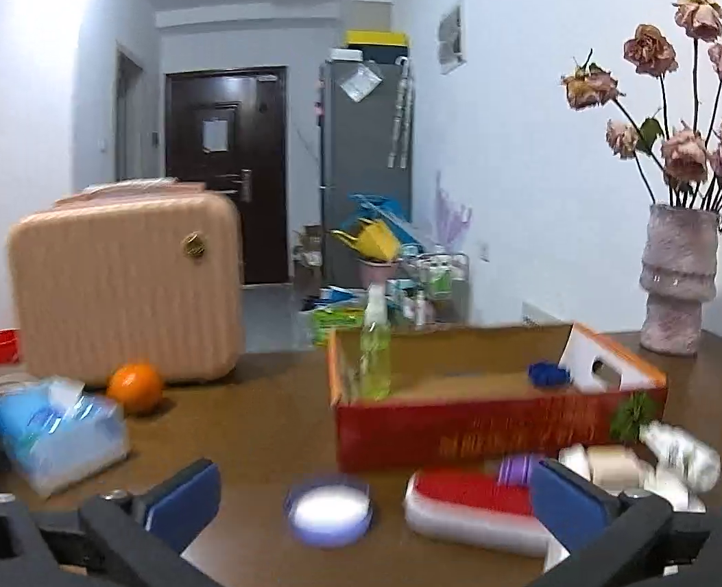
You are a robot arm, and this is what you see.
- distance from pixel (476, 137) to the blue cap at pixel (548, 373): 176 cm.
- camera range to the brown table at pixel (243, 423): 53 cm.
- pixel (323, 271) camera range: 345 cm.
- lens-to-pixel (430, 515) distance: 34 cm.
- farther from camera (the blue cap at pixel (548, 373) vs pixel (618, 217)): Pixel (618, 217).
